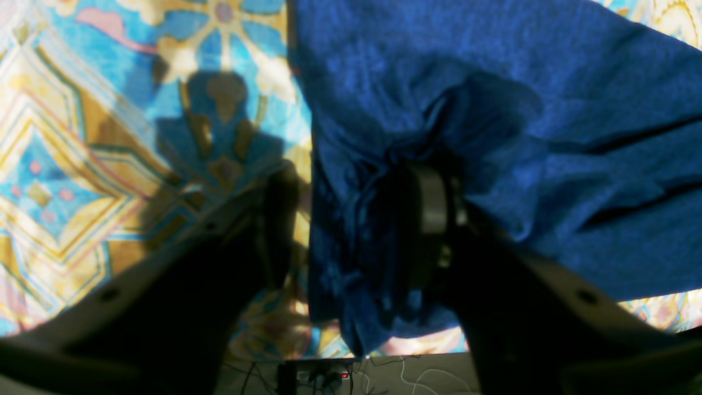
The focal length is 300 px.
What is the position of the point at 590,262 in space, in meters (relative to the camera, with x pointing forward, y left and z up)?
(0.136, -0.108, -0.029)

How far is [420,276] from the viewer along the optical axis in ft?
0.30

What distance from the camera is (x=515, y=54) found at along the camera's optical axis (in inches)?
4.36

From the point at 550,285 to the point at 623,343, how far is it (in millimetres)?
15

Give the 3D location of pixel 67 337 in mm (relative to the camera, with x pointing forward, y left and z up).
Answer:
(47, 47, -22)

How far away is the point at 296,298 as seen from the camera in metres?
0.13

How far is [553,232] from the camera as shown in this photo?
0.415 feet

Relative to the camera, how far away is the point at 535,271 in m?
0.06

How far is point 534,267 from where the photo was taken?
6.5cm

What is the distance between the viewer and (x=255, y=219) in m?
0.09

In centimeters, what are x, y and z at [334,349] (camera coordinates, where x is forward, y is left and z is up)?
(14.3, 1.1, -7.2)

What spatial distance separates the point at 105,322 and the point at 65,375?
0.01 meters

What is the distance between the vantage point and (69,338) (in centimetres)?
4.7

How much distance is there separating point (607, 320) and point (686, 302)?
203 millimetres

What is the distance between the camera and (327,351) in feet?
0.47
